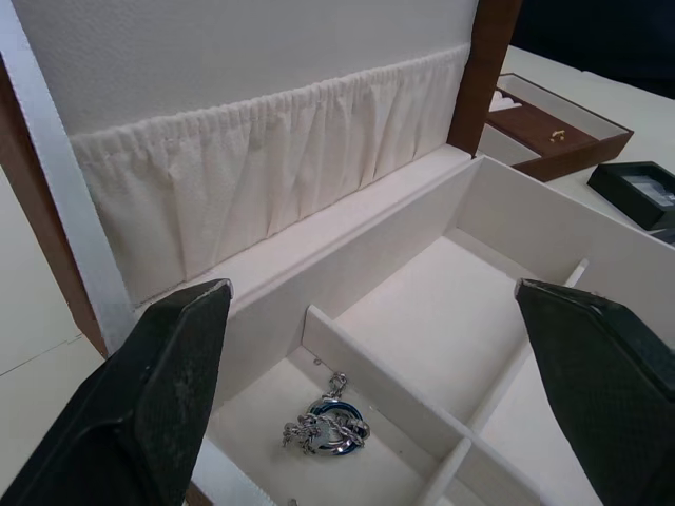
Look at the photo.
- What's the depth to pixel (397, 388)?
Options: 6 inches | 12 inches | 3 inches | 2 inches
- 6 inches
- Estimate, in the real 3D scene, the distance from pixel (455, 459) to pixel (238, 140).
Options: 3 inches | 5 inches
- 5 inches
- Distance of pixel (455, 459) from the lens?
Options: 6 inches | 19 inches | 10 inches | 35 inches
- 6 inches
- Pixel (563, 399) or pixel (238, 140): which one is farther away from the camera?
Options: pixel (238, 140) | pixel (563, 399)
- pixel (238, 140)
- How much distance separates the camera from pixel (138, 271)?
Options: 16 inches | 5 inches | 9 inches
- 5 inches
